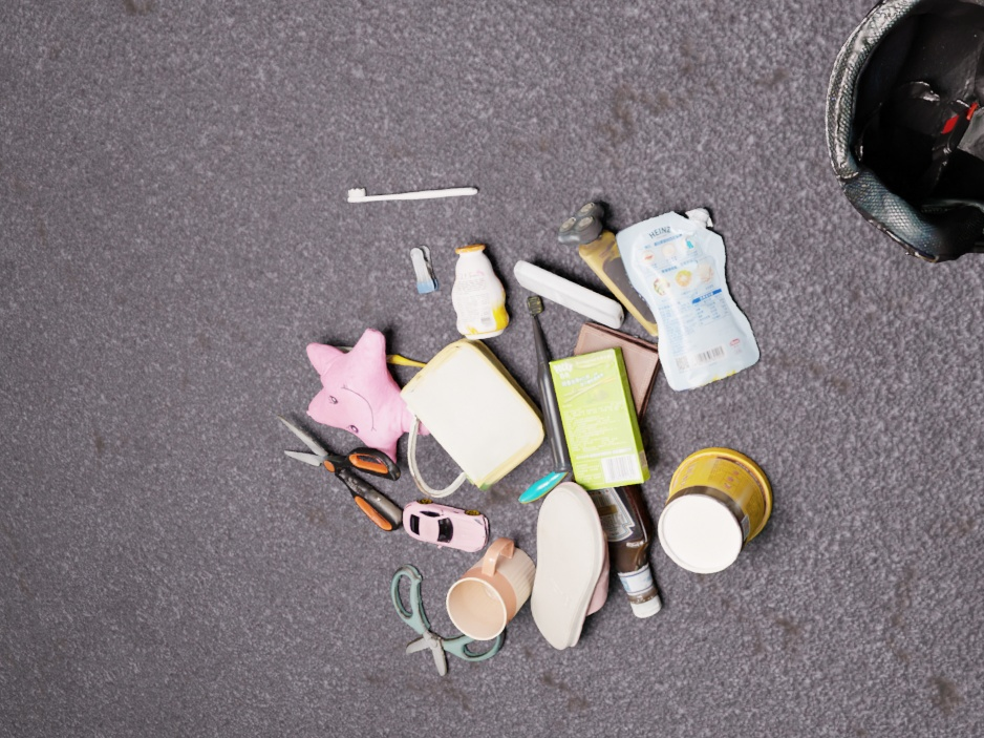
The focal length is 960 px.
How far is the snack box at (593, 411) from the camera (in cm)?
110.8
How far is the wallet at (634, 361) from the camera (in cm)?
113.0
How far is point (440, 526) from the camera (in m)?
1.256
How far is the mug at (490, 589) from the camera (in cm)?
122.2
